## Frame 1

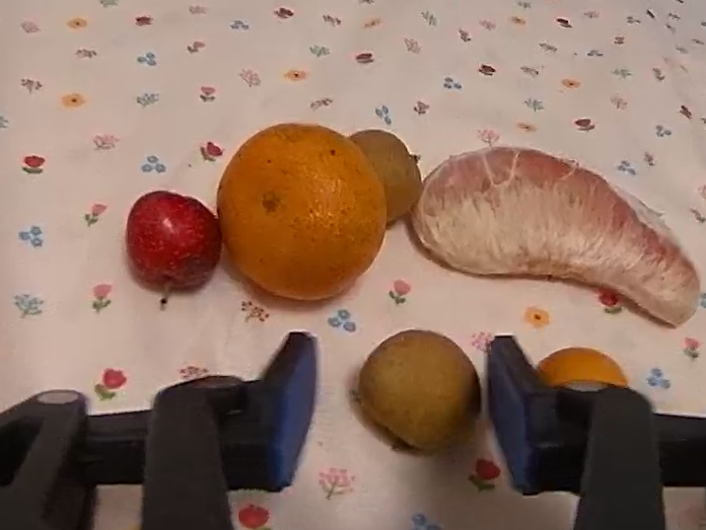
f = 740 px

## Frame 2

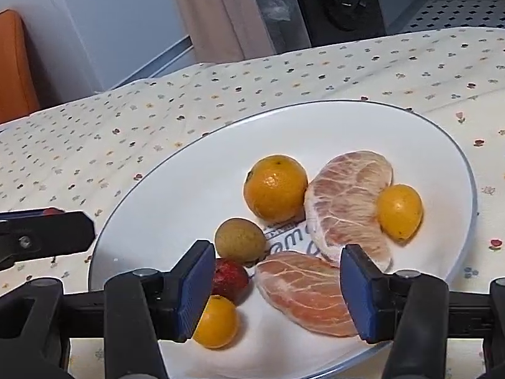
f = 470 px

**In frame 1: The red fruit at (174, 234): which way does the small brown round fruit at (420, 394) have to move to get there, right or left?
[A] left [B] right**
A

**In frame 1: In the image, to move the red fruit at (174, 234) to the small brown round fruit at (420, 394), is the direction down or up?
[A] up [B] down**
B

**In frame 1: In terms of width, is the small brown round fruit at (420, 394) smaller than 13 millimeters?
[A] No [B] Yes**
A

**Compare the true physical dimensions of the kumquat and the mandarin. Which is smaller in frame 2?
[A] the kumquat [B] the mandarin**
A

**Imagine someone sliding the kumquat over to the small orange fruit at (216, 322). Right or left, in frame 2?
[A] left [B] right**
A

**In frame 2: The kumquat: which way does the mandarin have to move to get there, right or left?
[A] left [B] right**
B

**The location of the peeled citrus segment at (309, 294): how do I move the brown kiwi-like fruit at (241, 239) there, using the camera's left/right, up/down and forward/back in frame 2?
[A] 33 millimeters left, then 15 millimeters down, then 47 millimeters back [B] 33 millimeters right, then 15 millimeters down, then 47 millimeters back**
B

